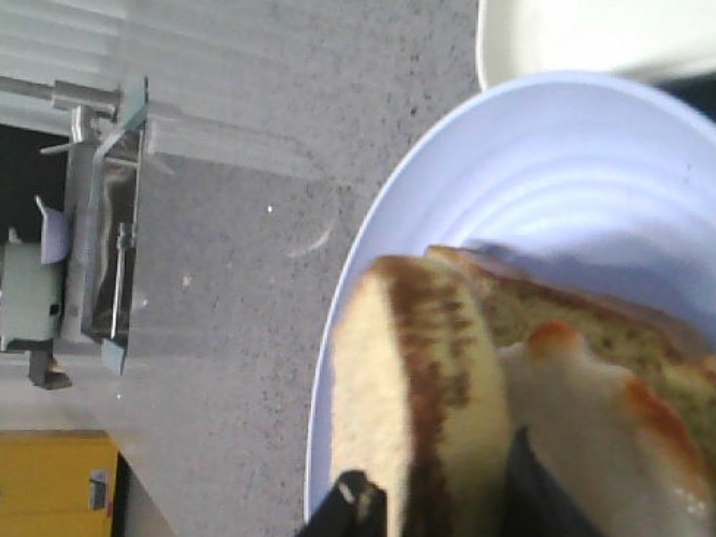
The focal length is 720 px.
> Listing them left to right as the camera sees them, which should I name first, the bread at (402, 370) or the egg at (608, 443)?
The bread
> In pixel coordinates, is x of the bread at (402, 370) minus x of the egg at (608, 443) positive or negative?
Negative
